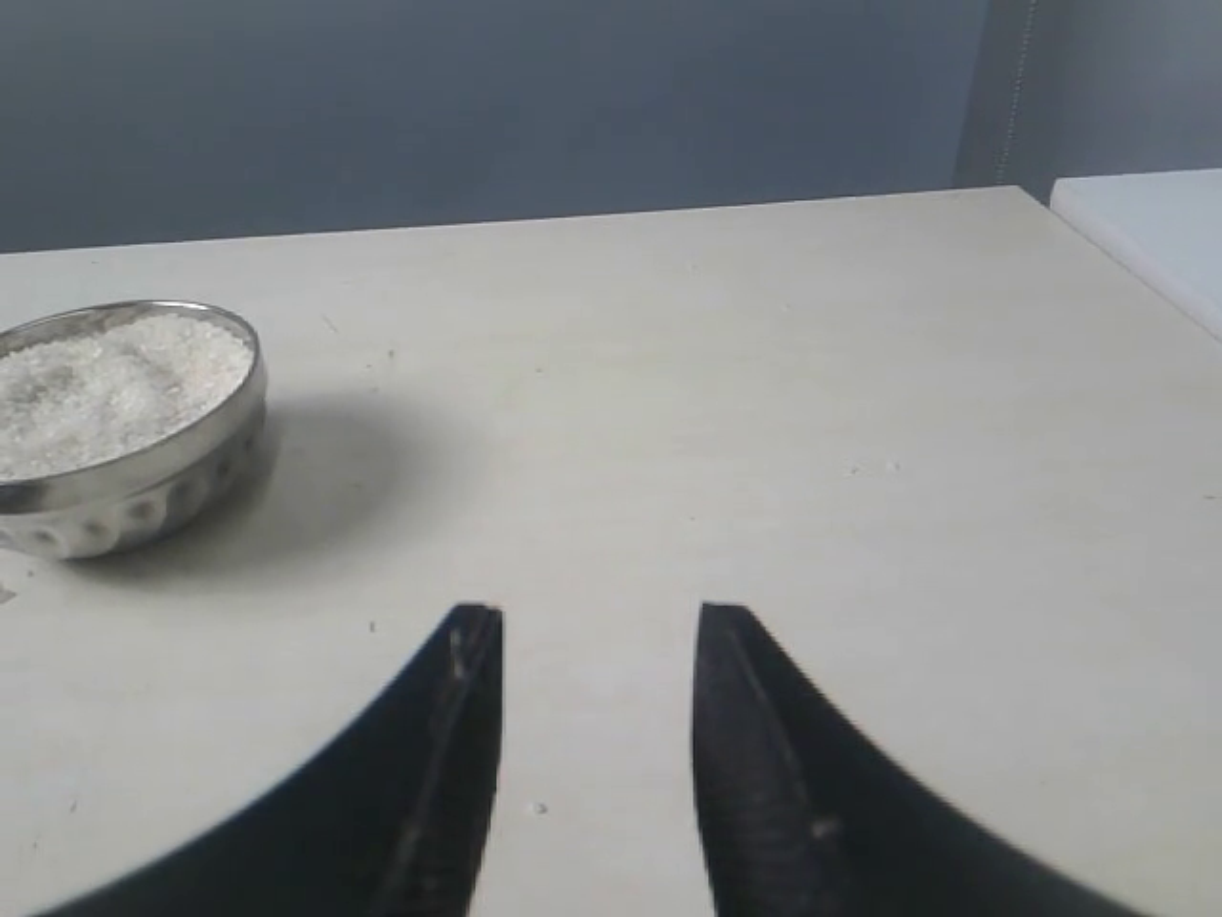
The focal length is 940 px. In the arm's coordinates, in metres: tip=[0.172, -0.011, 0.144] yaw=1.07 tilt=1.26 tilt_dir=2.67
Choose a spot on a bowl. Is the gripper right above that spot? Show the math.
Bowl: pixel (117, 425)
Where the gripper would land: below the picture
Gap right in the picture ≈ -0.201 m
Gap up in the picture ≈ 0.219 m
Picture right, in the arm's axes = (cos(yaw), sin(yaw)) = (cos(1.07), sin(1.07)) = (0.480, 0.877)
Picture up, in the arm's axes = (-sin(yaw), cos(yaw)) = (-0.877, 0.480)
Move = gap right * picture right + gap up * picture up = -0.201 * (0.480, 0.877) + 0.219 * (-0.877, 0.480) = (-0.289, -0.071) m
New position = tip + move = (0.172, -0.011) + (-0.289, -0.071) = (-0.117, -0.082) m
Length of the move = sqrt((-0.289)^2 + (-0.071)^2) = 0.298 m
Lined up (within 0.02 m)? 0.298 >= 0.02, so no
